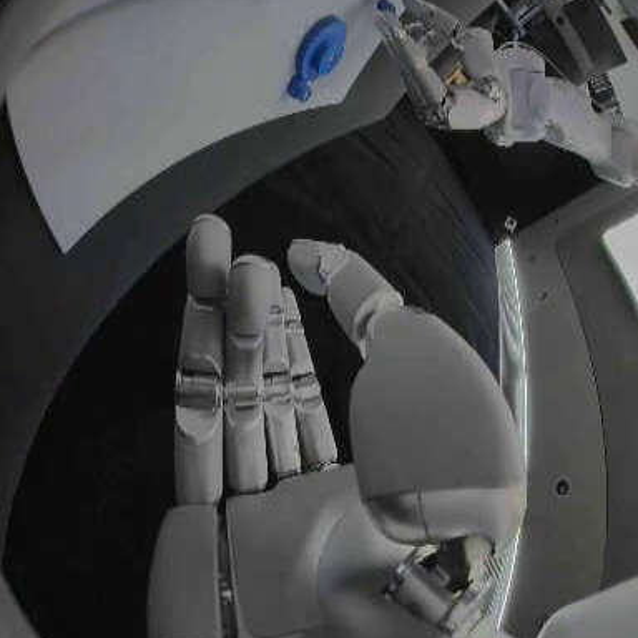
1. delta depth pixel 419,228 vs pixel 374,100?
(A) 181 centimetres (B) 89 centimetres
B
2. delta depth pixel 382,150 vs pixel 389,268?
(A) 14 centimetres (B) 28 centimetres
B
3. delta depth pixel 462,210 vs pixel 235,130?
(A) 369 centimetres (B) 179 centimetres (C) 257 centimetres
B
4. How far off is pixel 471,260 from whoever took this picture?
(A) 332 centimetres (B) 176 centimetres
B
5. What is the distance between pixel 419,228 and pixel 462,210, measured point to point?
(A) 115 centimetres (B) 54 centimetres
A
